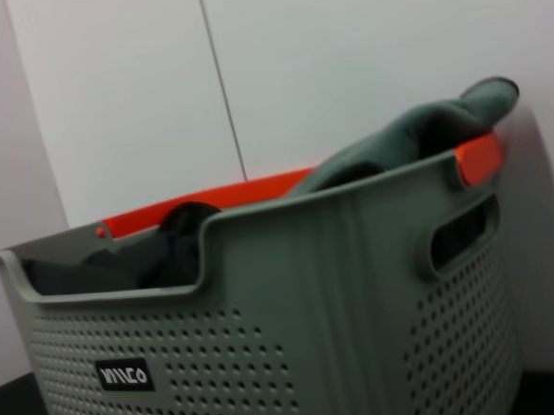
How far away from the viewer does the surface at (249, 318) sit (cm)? 28.8 centimetres
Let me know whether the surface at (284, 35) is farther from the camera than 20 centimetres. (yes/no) Yes
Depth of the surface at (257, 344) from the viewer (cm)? 28.9 centimetres
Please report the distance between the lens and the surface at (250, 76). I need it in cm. 57.6 centimetres
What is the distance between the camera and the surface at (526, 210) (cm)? 42.6 centimetres
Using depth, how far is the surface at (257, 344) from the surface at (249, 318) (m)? 0.014 metres
